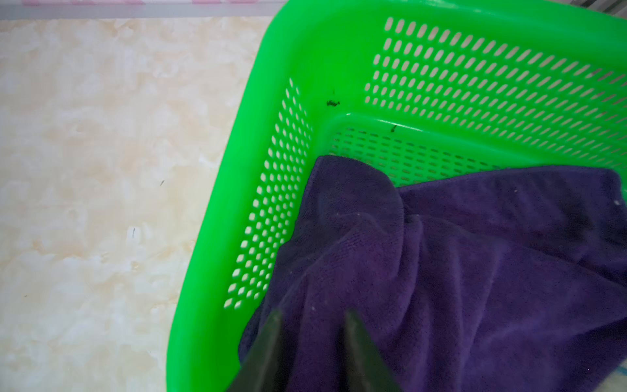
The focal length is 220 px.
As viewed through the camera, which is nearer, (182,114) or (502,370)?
(502,370)

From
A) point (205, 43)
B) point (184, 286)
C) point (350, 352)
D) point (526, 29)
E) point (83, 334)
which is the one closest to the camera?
point (350, 352)

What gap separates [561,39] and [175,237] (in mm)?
302

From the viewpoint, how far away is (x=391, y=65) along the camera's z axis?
16.4 centimetres

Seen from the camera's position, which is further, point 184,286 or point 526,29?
point 526,29

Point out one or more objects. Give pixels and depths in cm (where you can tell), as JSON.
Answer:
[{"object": "green basket", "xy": [237, 203], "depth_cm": 10.9}, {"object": "dark purple towel", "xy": [475, 271]}]

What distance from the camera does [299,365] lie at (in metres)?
0.070

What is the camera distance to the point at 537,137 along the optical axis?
18.6 centimetres

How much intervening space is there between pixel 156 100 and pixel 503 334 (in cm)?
35.1

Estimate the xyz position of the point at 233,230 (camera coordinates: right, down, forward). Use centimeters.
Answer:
(-3.9, 1.6, 10.9)

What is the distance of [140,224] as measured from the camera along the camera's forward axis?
201 millimetres

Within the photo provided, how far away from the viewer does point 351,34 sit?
0.145 meters

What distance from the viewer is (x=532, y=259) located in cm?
17.5

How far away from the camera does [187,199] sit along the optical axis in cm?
20.5

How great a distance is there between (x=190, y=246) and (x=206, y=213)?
114 millimetres

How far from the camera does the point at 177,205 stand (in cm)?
20.4

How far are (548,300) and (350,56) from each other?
0.732 feet

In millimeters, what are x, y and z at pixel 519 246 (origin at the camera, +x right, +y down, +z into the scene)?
(174, 39, 184)
